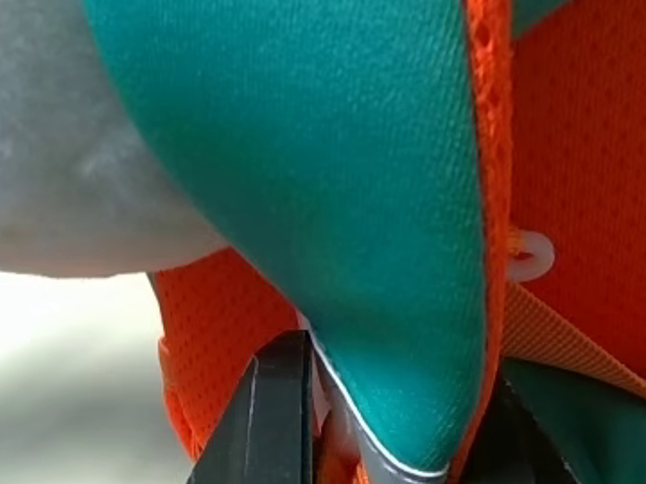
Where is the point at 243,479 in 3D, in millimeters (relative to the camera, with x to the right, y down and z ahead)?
(-9, 28, 81)

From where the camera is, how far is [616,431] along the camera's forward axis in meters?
0.134

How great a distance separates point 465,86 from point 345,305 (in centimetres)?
3.2

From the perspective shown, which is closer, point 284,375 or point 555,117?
point 284,375

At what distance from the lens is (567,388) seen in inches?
5.35

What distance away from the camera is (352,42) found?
0.068m

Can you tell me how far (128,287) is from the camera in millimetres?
476

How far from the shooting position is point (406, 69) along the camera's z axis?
67mm

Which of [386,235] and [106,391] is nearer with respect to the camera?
[386,235]

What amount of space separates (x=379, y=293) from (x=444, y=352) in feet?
0.033

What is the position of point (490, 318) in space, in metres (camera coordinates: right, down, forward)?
(0.019, 0.009, 0.081)

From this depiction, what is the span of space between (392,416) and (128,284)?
16.53 inches

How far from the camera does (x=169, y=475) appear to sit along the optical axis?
0.304 meters

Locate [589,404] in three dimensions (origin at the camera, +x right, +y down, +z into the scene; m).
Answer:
(0.052, 0.032, 0.135)

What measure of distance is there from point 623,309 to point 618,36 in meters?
0.057

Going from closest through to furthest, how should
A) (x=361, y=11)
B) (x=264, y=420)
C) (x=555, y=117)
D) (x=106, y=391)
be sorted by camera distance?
1. (x=361, y=11)
2. (x=264, y=420)
3. (x=555, y=117)
4. (x=106, y=391)

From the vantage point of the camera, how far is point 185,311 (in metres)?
0.144

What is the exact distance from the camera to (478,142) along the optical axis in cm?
6.9

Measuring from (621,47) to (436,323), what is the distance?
0.081 m

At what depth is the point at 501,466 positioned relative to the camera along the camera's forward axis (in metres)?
0.084

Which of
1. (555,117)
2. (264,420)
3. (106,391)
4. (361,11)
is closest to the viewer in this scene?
(361,11)

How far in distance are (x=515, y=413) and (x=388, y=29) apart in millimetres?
53

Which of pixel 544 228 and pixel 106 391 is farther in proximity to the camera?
pixel 106 391
